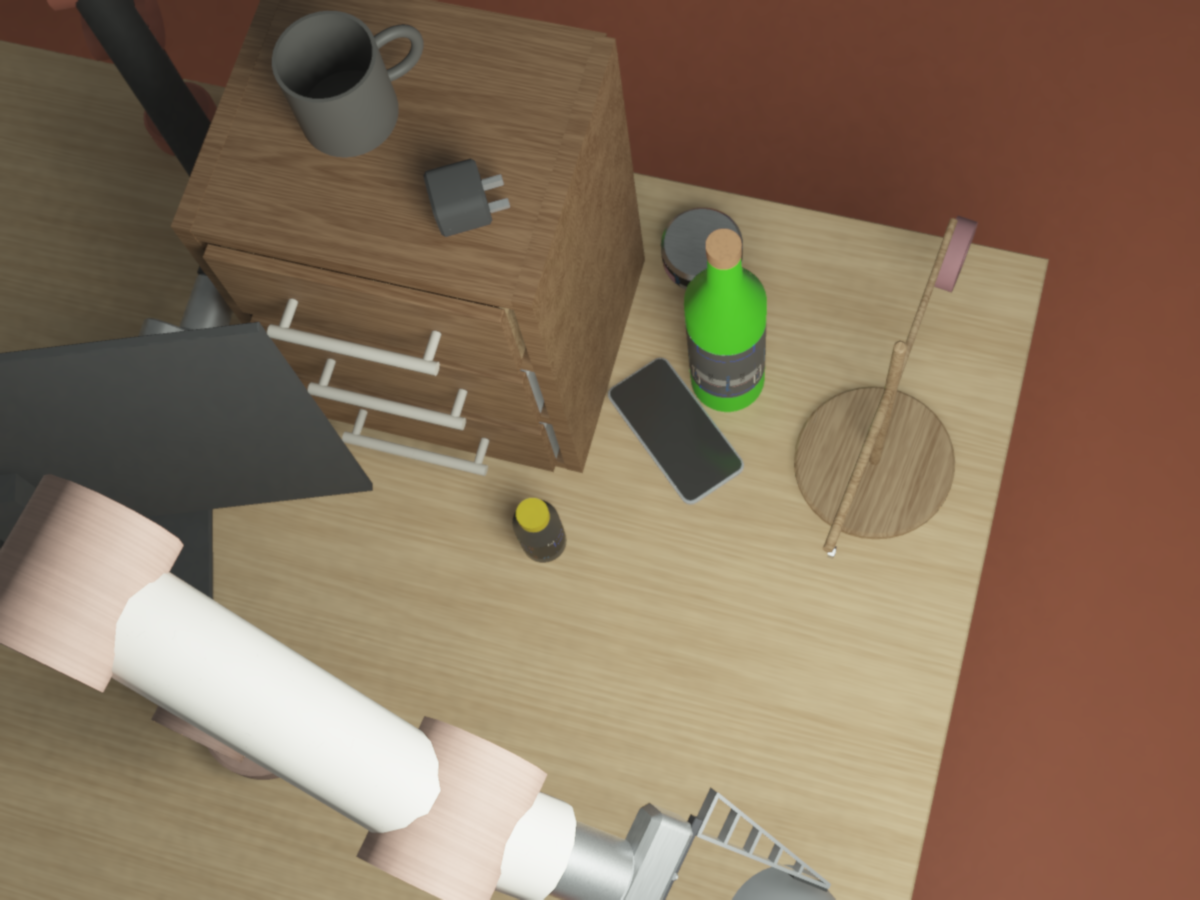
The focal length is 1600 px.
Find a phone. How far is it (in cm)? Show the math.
Position in the image: (675, 431)
Endpoints: (634, 373), (718, 487)
Span in pixels = √((718 − 634)² + (487 − 373)²) = 142 px
Actual span ≈ 14.9 cm
Depth = focal length × actual span ÷ span in pixels = 1600 × 14.9 ÷ 142 = 167.9 cm
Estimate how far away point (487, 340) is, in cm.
129.8
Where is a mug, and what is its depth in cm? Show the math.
Position in the image: (333, 69)
Endpoints: (328, 154), (354, 16)
Span in pixels = √((354 − 328)² + (154 − 16)²) = 140 px
Actual span ≈ 10.9 cm
Depth = focal length × actual span ÷ span in pixels = 1600 × 10.9 ÷ 140 = 124.6 cm
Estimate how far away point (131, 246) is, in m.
1.749
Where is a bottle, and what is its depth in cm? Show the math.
Position in the image: (539, 530)
Endpoints: (518, 540), (560, 519)
Span in pixels = √((560 − 518)² + (540 − 519)²) = 47 px
Actual span ≈ 4.5 cm
Depth = focal length × actual span ÷ span in pixels = 1600 × 4.5 ÷ 47 = 153.2 cm
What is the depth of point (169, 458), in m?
1.369
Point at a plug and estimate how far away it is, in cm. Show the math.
Position in the image: (461, 197)
Endpoints: (431, 205), (503, 184)
Span in pixels = √((503 − 431)² + (205 − 184)²) = 75 px
Actual span ≈ 6.0 cm
Depth = focal length × actual span ÷ span in pixels = 1600 × 6.0 ÷ 75 = 128.0 cm
